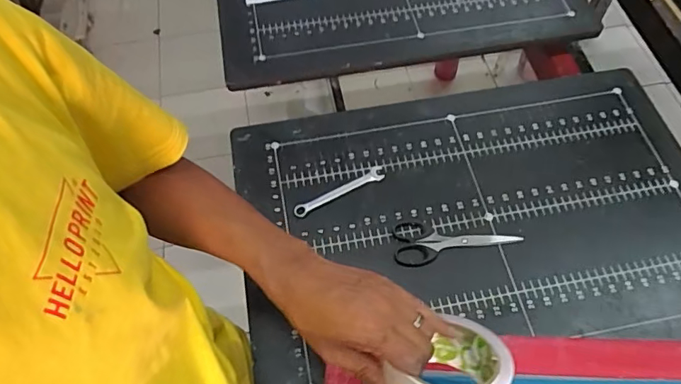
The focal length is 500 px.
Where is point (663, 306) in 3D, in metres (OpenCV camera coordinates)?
(0.370, 0.131, 0.570)

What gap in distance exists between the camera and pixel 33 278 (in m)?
0.227

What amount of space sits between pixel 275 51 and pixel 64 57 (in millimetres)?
511

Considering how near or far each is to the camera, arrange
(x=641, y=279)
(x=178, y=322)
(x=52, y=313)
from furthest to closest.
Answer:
(x=641, y=279), (x=178, y=322), (x=52, y=313)

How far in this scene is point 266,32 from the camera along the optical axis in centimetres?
80.1

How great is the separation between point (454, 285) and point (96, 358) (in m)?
0.414

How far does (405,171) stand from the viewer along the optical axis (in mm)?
668

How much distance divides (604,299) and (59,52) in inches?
23.04

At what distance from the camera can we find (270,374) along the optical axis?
1.762ft

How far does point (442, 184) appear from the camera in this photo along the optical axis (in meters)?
0.655

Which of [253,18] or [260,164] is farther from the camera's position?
[253,18]

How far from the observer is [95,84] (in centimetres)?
31.7

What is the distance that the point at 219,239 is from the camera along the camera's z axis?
1.429 ft

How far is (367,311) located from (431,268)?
241mm

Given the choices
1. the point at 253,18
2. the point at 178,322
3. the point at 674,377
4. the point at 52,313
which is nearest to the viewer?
the point at 52,313

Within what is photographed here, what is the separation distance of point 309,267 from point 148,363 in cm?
14.0

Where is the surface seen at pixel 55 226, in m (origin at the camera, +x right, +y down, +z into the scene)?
(-0.140, 0.017, 0.245)

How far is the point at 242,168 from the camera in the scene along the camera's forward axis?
26.54 inches

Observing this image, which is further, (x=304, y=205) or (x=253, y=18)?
(x=253, y=18)

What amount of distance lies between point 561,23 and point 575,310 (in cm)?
48.9

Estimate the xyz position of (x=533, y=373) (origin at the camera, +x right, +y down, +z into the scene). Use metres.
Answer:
(0.188, 0.177, 0.487)

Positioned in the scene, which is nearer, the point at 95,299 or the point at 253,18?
the point at 95,299

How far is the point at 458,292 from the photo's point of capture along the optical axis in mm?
580
